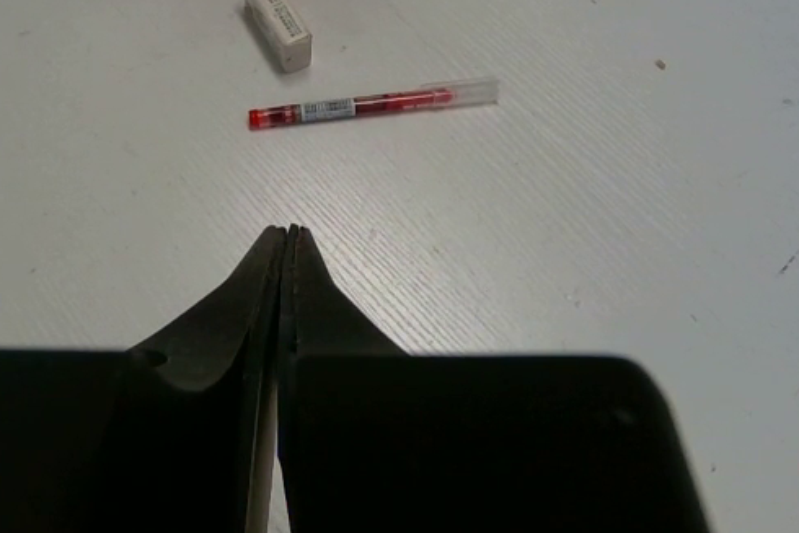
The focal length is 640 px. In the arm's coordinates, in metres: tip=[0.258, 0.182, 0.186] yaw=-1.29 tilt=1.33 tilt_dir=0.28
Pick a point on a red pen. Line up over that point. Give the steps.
Red pen: pixel (367, 106)
Spot straight below the gripper: (293, 360)
Offset right in the image ≈ 0.038 m
Offset up in the image ≈ 0.135 m
Image right, in the arm's axes = (cos(yaw), sin(yaw)) = (cos(-1.29), sin(-1.29)) = (0.277, -0.961)
Image up, in the arm's axes = (-sin(yaw), cos(yaw)) = (0.961, 0.277)
Move = offset right · image right + offset up · image up = 0.038 · (0.277, -0.961) + 0.135 · (0.961, 0.277) = (0.140, 0.001) m
Target = tip + move = (0.258, 0.182) + (0.140, 0.001) = (0.398, 0.183) m
Length of the move = √(0.140² + 0.001²) = 0.140 m
Lined up before moving (within 0.02 m)? 0.140 ≥ 0.02, so no
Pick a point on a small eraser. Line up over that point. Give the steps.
Small eraser: pixel (278, 17)
Spot straight below the gripper: (293, 360)
Offset right in the image ≈ -0.012 m
Offset up in the image ≈ 0.174 m
Image right, in the arm's axes = (cos(yaw), sin(yaw)) = (cos(-1.29), sin(-1.29)) = (0.277, -0.961)
Image up, in the arm's axes = (-sin(yaw), cos(yaw)) = (0.961, 0.277)
Move = offset right · image right + offset up · image up = -0.012 · (0.277, -0.961) + 0.174 · (0.961, 0.277) = (0.164, 0.060) m
Target = tip + move = (0.258, 0.182) + (0.164, 0.060) = (0.422, 0.242) m
Length of the move = √(0.164² + 0.060²) = 0.175 m
Lined up before moving (within 0.02 m)? 0.175 ≥ 0.02, so no
